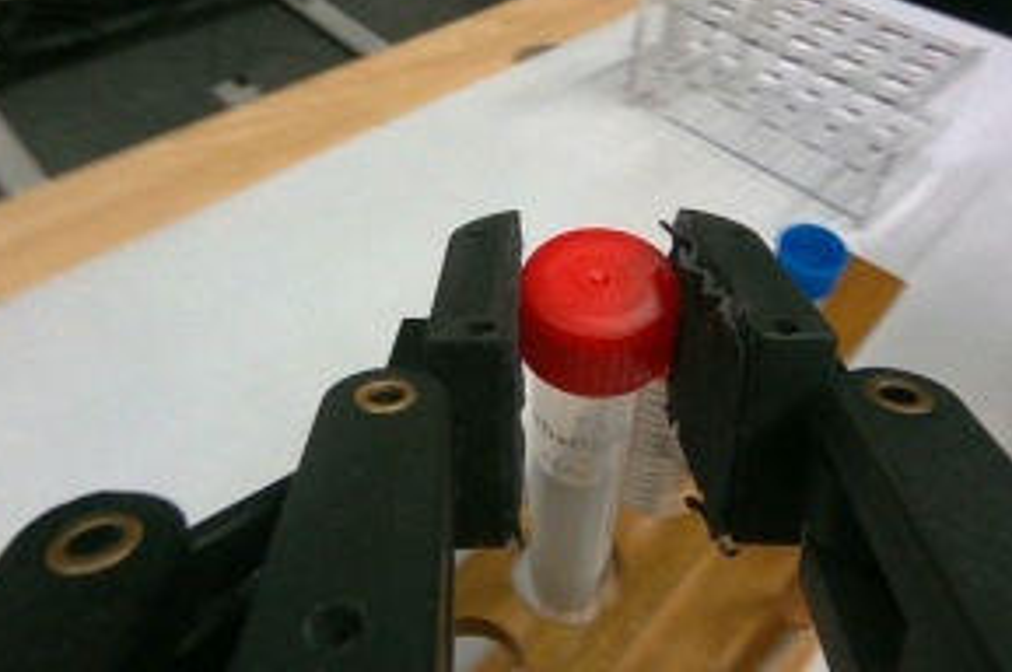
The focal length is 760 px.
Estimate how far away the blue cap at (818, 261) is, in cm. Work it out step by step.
True span ≈ 1.7 cm
Endpoints: (786, 229), (838, 281)
Apparent span = √((838 - 786)² + (281 - 229)²) = 74 px
Distance from the camera = focal length × true span / apparent span = 760 × 1.7 / 74 = 17.5 cm
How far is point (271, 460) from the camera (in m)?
0.27
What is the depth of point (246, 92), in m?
1.57
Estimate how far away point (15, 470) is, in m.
0.26
